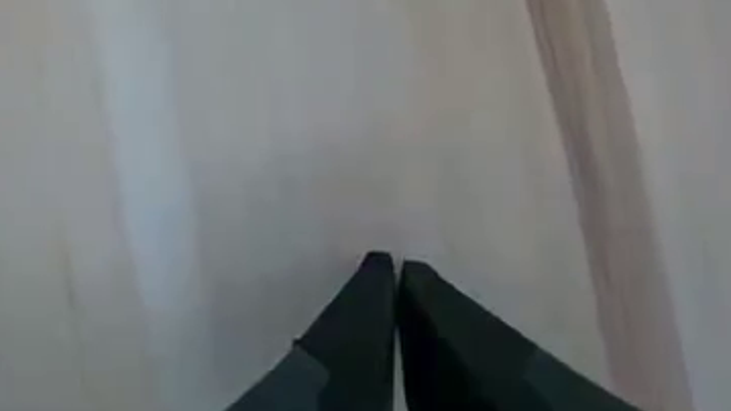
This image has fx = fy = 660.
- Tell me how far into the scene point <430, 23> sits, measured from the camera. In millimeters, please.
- It's about 123 mm away.
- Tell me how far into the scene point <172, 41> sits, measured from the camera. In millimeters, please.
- It's about 115 mm away.
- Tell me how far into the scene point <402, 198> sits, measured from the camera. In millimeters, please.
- It's about 119 mm away.
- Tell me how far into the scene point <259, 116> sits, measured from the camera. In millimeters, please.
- It's about 117 mm away.
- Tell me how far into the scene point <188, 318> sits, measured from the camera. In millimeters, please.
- It's about 113 mm away.
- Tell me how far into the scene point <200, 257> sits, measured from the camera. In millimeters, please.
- It's about 114 mm away.
